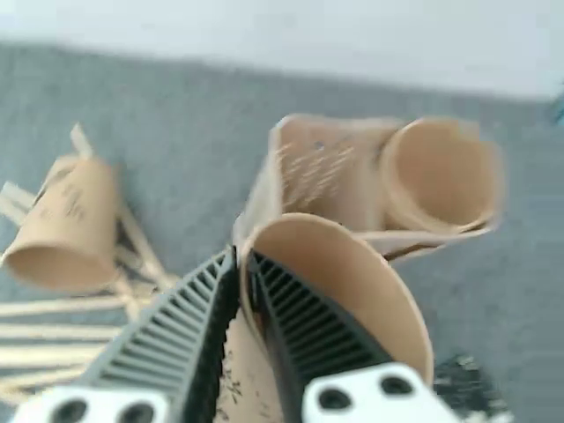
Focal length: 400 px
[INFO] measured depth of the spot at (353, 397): 73 millimetres
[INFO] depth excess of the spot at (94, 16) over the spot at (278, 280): 252 millimetres
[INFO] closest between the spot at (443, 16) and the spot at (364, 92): the spot at (443, 16)
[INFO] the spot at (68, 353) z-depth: 310 millimetres
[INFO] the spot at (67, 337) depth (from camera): 315 millimetres
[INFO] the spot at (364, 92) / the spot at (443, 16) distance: 119 millimetres
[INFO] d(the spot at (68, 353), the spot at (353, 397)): 306 millimetres
